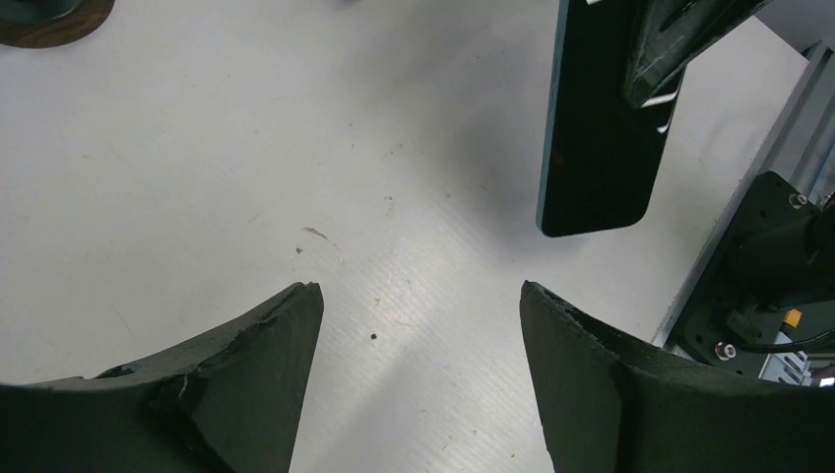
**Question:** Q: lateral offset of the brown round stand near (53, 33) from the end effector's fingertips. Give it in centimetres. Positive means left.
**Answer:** 24.4

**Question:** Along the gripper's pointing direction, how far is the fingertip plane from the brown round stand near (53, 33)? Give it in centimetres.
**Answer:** 20.1

